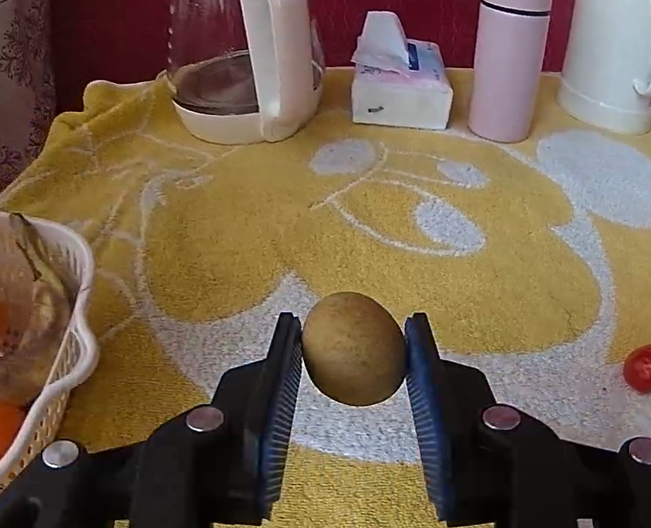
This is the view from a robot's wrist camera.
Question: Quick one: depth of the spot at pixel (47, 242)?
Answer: 0.229 m

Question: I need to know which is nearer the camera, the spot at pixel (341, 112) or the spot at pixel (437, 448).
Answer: the spot at pixel (437, 448)

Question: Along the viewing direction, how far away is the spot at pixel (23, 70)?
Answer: 0.634 m

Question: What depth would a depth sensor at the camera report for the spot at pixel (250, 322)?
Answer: 0.269 m

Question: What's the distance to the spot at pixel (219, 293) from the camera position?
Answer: 0.284 m

